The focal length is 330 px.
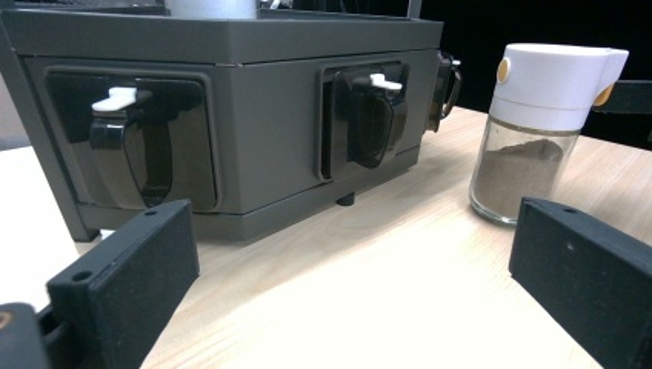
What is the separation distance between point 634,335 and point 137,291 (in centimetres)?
9.7

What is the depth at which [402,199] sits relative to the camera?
11.84 inches

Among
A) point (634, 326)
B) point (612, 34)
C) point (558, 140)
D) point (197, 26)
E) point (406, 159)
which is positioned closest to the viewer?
point (634, 326)

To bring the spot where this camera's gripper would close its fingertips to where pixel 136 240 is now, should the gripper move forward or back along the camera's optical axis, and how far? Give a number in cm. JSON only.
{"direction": "back", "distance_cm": 4.3}

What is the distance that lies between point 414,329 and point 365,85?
0.504 feet

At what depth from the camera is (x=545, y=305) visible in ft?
0.279

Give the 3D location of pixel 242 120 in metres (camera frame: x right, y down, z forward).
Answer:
(-0.046, -0.036, 0.185)

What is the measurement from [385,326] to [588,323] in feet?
0.389

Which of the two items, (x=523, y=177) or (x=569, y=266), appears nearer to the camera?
(x=569, y=266)

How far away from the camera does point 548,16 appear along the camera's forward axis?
0.837 meters

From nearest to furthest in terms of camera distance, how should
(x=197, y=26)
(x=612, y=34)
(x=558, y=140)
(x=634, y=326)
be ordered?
1. (x=634, y=326)
2. (x=197, y=26)
3. (x=558, y=140)
4. (x=612, y=34)

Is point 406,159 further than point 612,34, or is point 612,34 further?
point 612,34

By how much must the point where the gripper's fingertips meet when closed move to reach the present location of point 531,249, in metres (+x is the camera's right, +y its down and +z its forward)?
(0.045, 0.010, -0.025)

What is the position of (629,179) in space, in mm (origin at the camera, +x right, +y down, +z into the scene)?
(319, -6, 348)

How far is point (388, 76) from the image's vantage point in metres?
0.243

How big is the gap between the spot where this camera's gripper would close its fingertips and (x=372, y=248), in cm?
13.2

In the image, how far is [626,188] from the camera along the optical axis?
32.8 cm

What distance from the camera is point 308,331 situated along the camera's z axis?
0.579 feet

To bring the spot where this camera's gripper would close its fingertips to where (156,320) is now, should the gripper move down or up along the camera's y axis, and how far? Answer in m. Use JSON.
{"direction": "down", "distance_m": 0.023}

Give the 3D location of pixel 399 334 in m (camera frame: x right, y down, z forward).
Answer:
(0.038, 0.079, 0.175)

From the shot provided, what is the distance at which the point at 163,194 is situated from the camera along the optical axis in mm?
200

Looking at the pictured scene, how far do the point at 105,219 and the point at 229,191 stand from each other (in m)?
0.091

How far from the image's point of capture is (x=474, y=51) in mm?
1005

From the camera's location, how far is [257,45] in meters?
0.174

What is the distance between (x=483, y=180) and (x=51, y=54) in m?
0.286

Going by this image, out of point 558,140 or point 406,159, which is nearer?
point 558,140

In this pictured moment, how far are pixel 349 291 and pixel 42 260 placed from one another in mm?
198
